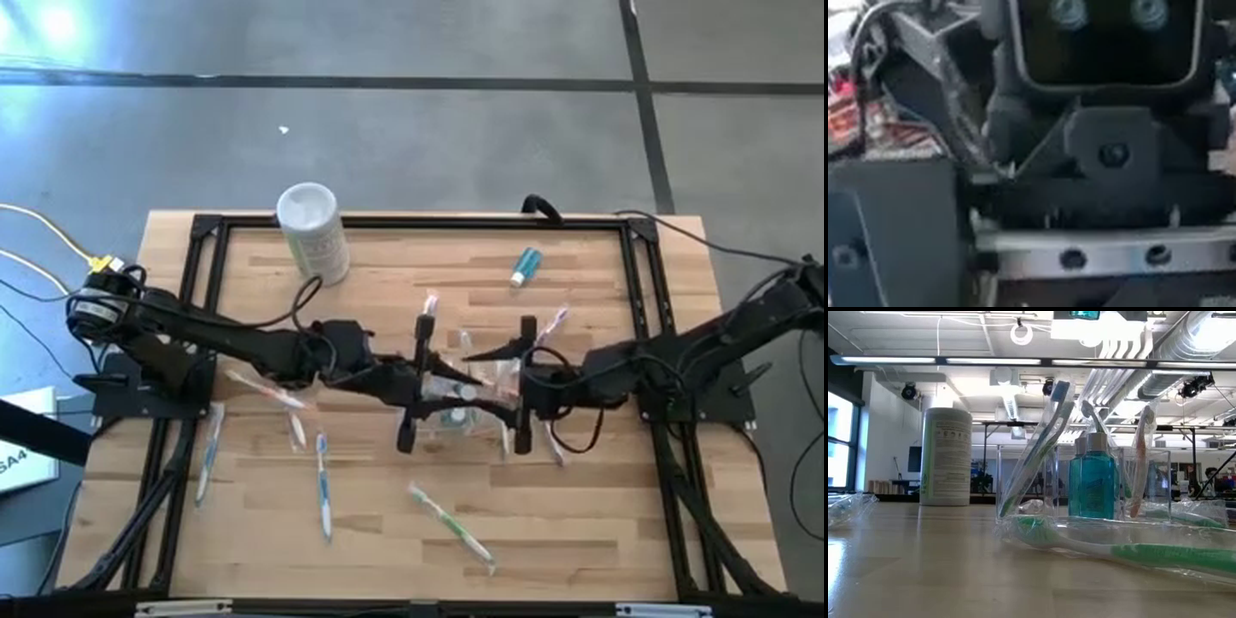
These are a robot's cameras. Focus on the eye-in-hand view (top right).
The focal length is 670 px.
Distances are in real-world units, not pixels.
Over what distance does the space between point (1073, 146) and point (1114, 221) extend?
21 mm

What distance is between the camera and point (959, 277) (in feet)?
0.450

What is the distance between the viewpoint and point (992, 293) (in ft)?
0.540

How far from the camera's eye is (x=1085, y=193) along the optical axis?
0.164 m

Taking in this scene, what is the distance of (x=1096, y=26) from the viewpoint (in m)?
0.159

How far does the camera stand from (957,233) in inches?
5.49

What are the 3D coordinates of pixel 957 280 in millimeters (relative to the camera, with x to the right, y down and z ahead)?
(-14, 25, 136)

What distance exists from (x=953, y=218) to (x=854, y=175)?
2.2cm

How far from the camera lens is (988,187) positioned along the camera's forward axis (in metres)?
0.165

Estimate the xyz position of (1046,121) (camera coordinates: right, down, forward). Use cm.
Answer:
(0.4, -0.8, 17.2)

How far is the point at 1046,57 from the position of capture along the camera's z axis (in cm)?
16.4

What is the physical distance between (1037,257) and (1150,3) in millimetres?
65

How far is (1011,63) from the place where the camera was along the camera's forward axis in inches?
6.55

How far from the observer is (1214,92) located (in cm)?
16.6

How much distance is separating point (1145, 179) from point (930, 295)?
5.8cm

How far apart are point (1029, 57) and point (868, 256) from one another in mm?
59

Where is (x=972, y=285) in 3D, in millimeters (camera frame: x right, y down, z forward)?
(-12, 28, 144)
